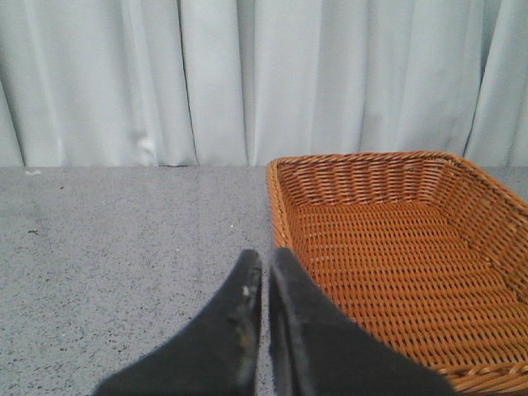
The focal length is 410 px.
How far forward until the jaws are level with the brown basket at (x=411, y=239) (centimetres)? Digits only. 28.1
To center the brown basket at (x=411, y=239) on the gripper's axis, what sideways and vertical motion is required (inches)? 6.2 to the right, 5.4 down
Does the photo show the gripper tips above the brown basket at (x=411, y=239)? no
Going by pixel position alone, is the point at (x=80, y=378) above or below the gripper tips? below
